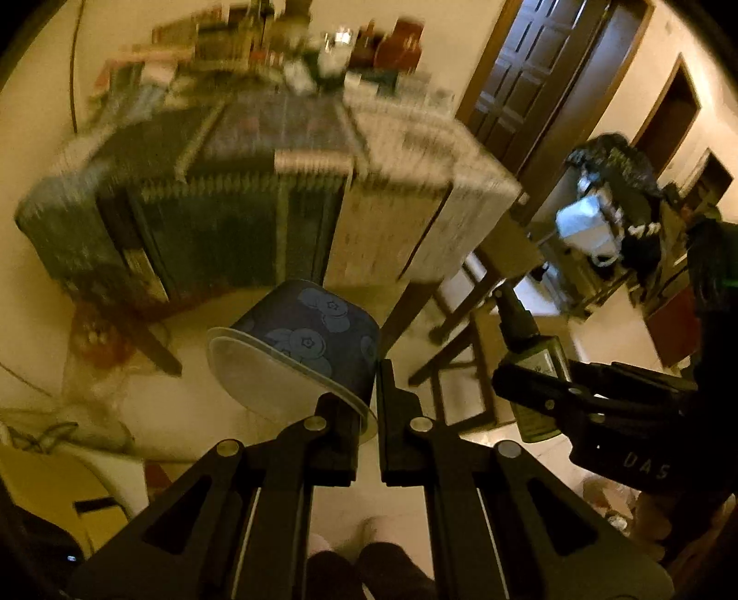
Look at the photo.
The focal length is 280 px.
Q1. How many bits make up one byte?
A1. Eight bits

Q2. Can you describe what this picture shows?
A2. A black gripper holds a dark blue flower-patterned container by its rim in a room with a cloth-covered table piled with things, wooden stools and a dark wooden door.

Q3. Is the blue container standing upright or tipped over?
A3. The blue container is tipped over, with its rim facing downward.

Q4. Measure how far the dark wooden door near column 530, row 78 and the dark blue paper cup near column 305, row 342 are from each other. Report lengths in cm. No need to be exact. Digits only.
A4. 203

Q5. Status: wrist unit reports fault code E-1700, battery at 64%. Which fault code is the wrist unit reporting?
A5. The wrist unit is reporting fault code E-1700.

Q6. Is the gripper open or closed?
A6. The gripper is nearly closed, with its fingers pinching the rim of the container.

